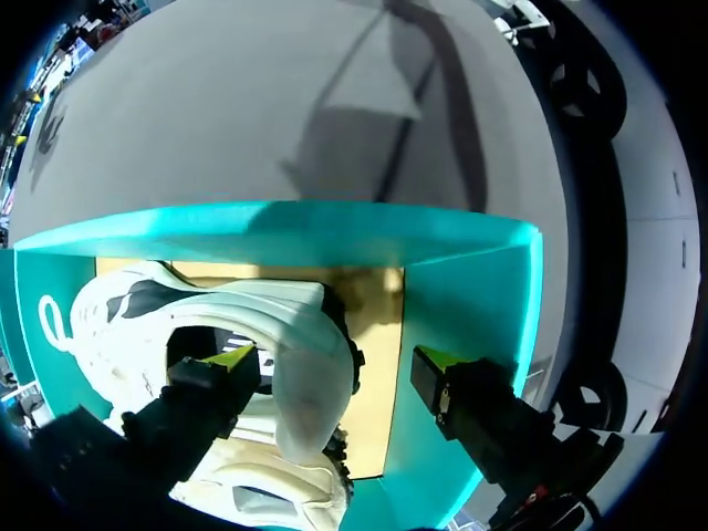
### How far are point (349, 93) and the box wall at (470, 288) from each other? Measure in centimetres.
21.4

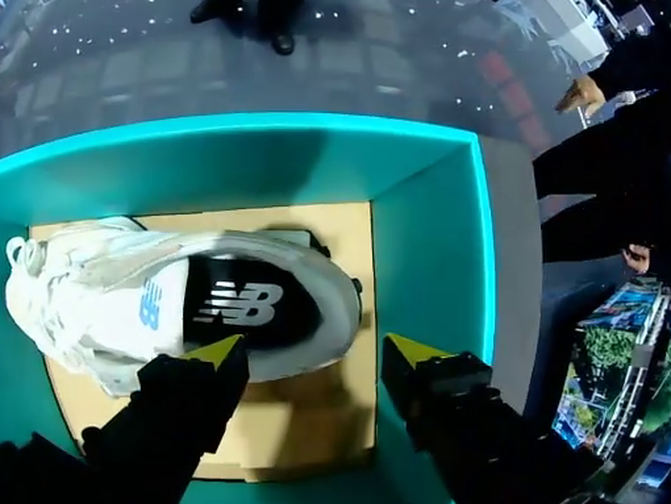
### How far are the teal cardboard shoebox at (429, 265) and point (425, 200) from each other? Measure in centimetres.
3.9

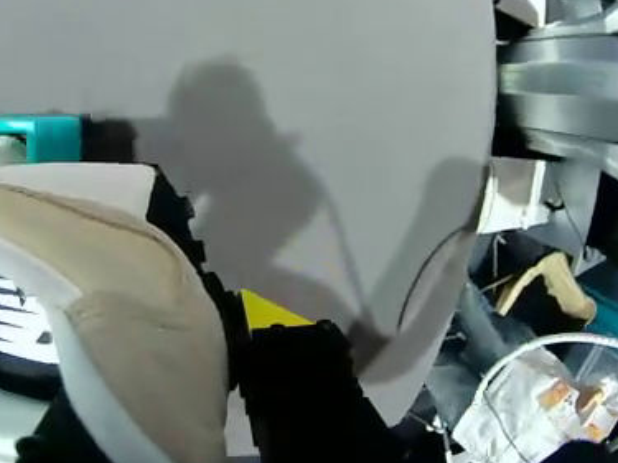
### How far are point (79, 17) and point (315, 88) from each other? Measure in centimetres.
29.4

